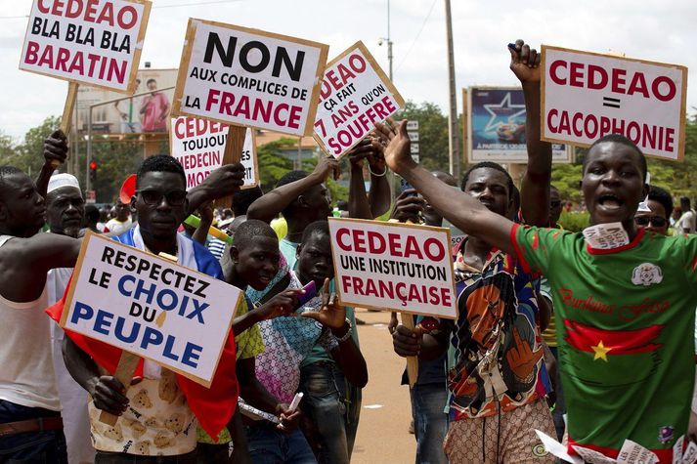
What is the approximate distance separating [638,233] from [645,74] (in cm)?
165

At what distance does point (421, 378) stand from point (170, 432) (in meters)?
1.76

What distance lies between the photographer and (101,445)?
424 cm

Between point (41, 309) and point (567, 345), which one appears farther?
point (41, 309)

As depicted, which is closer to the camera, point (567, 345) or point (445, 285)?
point (567, 345)

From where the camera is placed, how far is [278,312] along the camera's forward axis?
4.47 metres

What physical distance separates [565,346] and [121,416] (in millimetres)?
1838

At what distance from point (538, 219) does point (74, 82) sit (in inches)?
121

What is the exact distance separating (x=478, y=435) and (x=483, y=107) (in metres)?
30.3

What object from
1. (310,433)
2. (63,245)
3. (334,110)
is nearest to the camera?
(63,245)

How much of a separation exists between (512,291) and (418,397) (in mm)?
1092

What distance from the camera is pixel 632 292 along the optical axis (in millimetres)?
3508

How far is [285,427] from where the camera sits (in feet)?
16.0

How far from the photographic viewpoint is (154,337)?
4133mm

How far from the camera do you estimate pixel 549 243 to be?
12.3 ft

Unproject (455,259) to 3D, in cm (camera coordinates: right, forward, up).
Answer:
(52, 497, -13)

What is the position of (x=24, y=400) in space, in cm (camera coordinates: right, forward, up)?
(-147, 464, -77)

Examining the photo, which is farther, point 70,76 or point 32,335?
point 70,76

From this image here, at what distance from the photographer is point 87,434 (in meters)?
4.89

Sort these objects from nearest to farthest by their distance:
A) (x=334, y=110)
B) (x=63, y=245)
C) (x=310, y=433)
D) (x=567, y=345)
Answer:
(x=567, y=345) → (x=63, y=245) → (x=310, y=433) → (x=334, y=110)

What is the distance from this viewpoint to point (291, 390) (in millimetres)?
5469

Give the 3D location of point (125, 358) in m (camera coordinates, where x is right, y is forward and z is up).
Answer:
(-0.90, 4.12, -0.51)

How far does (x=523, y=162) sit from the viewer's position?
33750mm
